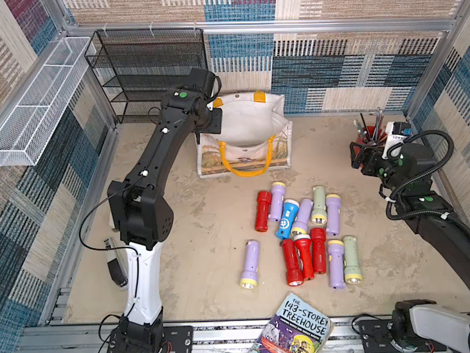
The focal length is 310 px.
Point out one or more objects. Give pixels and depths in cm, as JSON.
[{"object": "purple flashlight", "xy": [333, 201], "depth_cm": 95.3}, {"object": "purple flashlight", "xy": [336, 252], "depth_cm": 86.2}, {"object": "blue flashlight", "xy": [289, 214], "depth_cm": 92.6}, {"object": "purple flashlight", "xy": [300, 226], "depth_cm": 90.2}, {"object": "purple flashlight lone", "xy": [252, 245], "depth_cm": 87.8}, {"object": "white wire mesh basket", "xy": [59, 76], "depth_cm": 87.0}]
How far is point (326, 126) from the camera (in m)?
1.205
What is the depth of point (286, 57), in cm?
107.8
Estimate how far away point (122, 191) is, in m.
0.510
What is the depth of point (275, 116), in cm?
93.8
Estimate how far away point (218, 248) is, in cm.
90.4
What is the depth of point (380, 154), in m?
0.739
